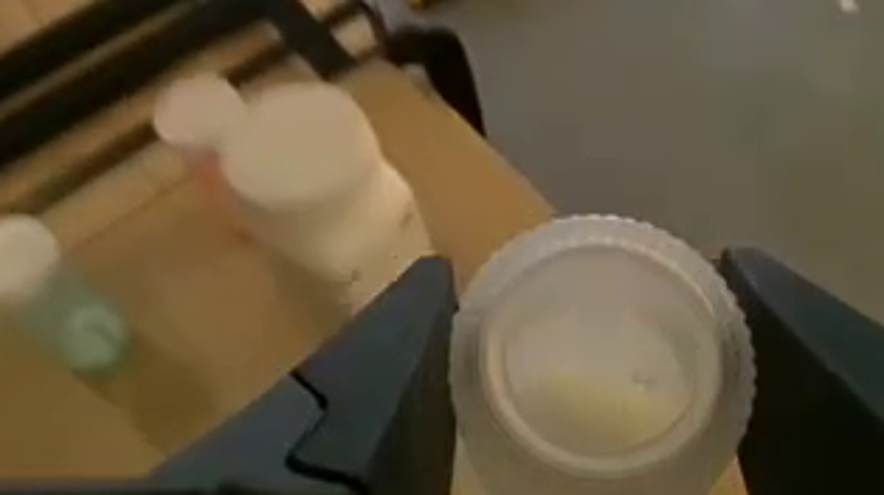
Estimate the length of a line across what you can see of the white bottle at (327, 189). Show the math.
True span ≈ 4.2 cm
Edge pixels: (251, 235), (382, 157)
Span in the image = √((382 − 251)² + (235 − 157)²) = 152 px
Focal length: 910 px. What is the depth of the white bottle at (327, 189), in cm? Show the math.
Distance from the camera = focal length × true span / span in the image = 910 × 4.2 / 152 = 25.1 cm
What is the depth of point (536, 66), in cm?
167.3
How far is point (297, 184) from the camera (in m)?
0.232
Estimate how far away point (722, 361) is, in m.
0.087
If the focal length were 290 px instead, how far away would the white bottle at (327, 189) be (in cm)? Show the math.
Distance from the camera = focal length × true span / span in the image = 290 × 4.2 / 152 = 8.0 cm
